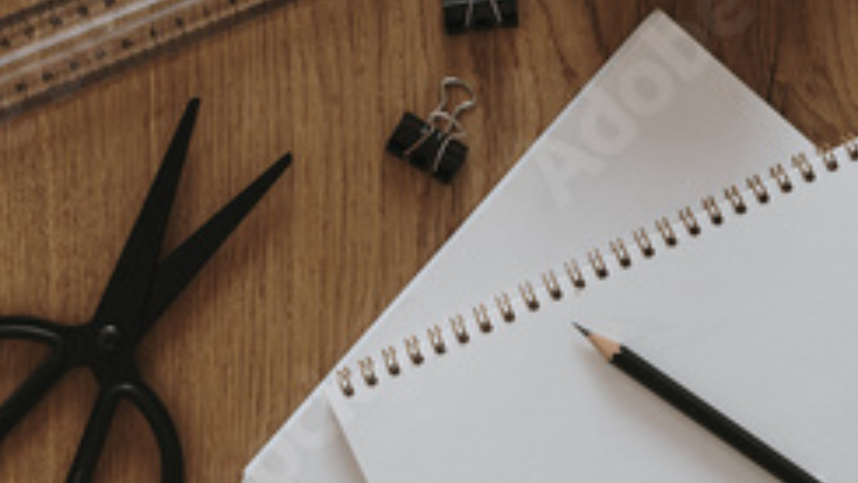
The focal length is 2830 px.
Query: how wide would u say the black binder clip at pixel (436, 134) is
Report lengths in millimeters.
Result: The black binder clip at pixel (436, 134): about 25 mm.
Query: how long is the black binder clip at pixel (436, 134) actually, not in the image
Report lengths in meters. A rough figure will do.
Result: I'd put the black binder clip at pixel (436, 134) at 0.04 m.
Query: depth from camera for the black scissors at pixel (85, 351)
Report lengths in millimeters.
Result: It's roughly 1018 mm from the lens.
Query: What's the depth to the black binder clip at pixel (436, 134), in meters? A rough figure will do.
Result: It's about 1.02 m away.
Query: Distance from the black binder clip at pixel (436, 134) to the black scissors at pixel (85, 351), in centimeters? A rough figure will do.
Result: About 15 cm.
